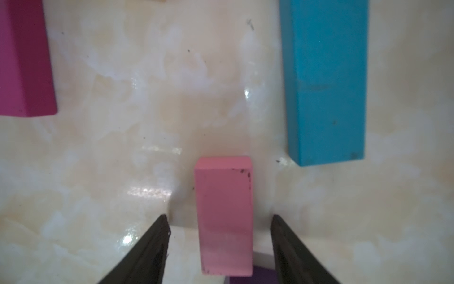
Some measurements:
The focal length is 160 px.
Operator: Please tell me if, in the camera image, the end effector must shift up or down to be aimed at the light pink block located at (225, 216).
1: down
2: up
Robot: 2: up
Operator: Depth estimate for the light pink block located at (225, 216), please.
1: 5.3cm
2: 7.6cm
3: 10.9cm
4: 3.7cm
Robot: 2: 7.6cm
